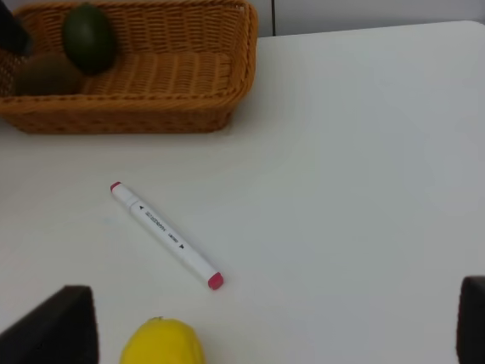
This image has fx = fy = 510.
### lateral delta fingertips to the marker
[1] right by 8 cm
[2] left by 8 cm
2

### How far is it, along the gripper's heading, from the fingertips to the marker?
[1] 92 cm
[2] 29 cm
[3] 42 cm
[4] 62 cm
2

